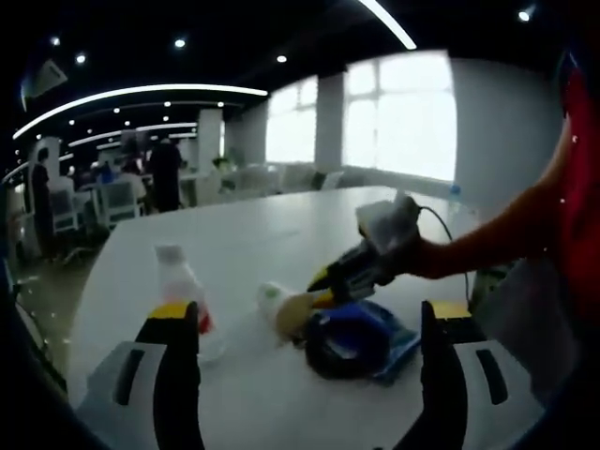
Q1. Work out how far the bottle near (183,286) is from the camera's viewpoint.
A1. The camera is 17.0 cm from the bottle near (183,286).

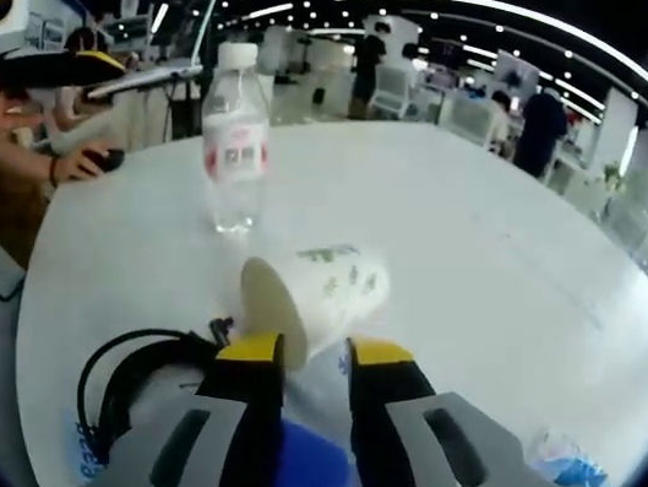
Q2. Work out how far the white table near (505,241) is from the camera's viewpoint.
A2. The camera is 31.6 cm from the white table near (505,241).

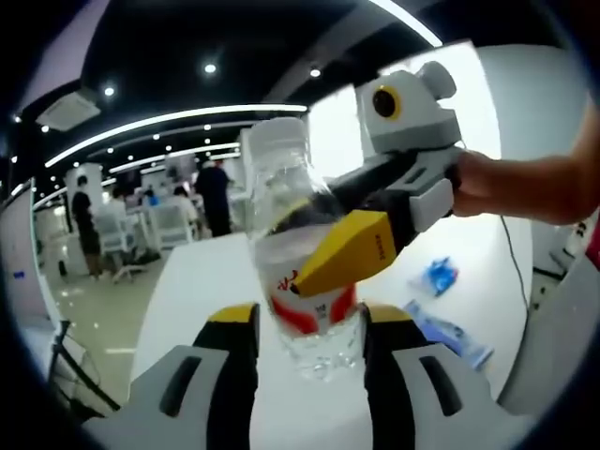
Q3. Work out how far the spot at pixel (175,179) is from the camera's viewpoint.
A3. The camera is 264.7 cm from the spot at pixel (175,179).

